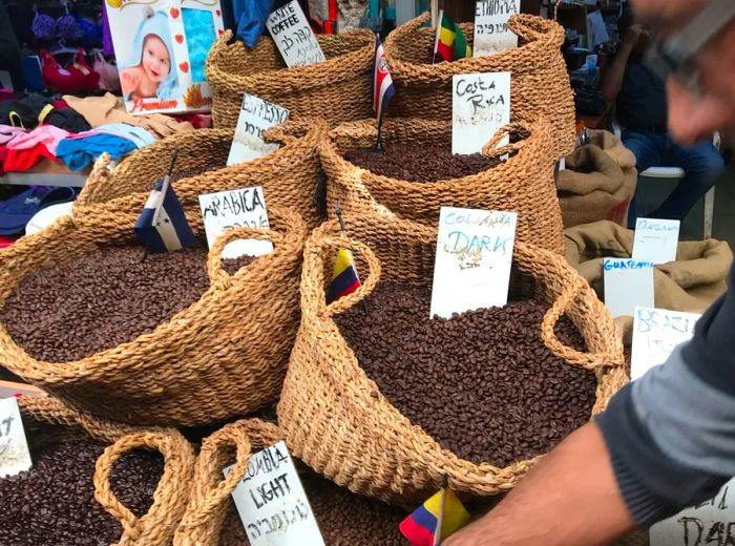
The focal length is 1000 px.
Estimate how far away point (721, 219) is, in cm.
535.1
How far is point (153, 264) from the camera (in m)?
2.538
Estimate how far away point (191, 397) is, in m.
2.366
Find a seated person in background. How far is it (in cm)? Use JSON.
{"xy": [653, 126], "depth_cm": 477.7}
